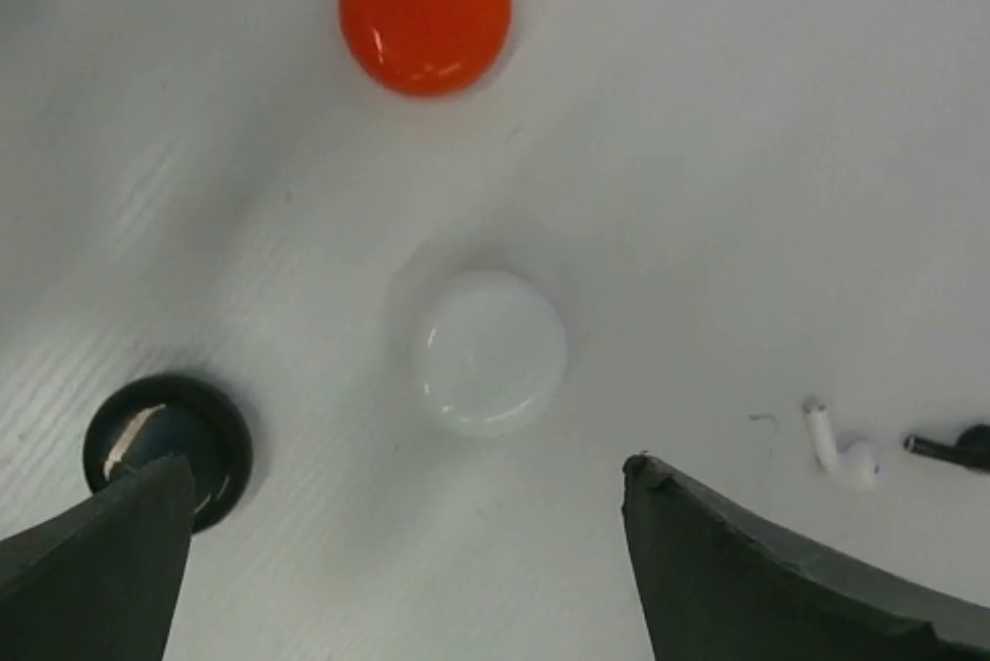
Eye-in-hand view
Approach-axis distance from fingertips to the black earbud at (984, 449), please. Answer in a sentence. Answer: The black earbud at (984, 449) lies ahead of the gripper tips, along the gripper axis, by 61 mm.
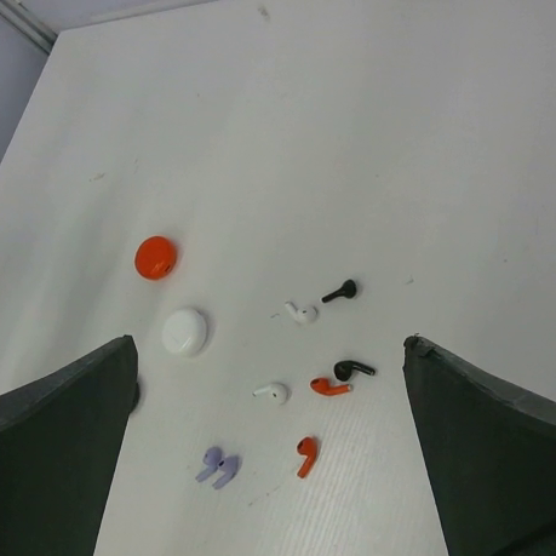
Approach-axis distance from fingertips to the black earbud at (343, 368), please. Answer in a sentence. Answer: The black earbud at (343, 368) lies ahead of the gripper tips, along the gripper axis, by 109 mm.
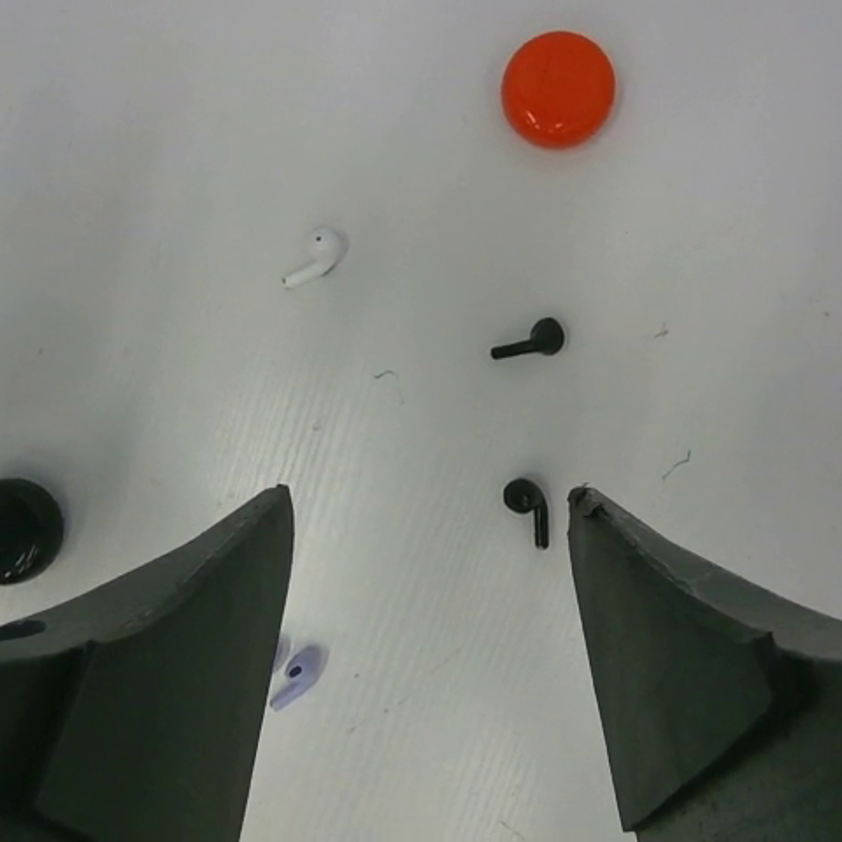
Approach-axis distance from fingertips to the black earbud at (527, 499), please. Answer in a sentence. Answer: The black earbud at (527, 499) lies ahead of the gripper tips, along the gripper axis, by 81 mm.
